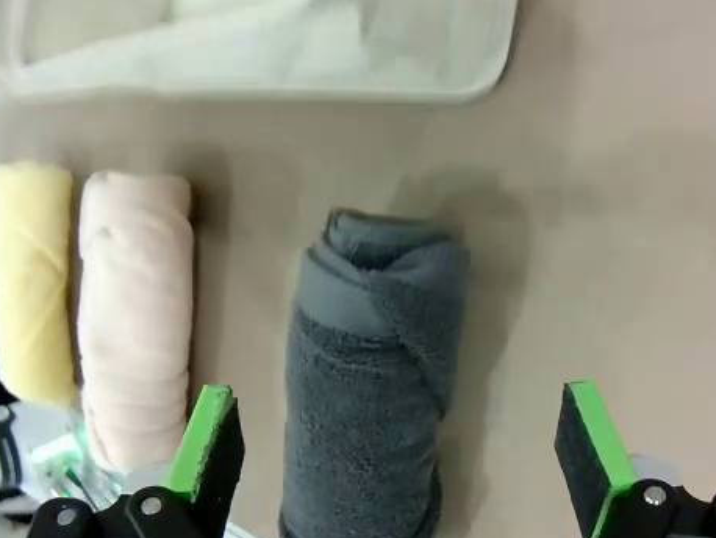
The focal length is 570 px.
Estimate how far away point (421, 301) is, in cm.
21.4
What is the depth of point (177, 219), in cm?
32.8
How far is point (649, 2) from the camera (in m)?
0.219
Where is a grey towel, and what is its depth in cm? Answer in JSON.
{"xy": [371, 396], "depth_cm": 21.9}
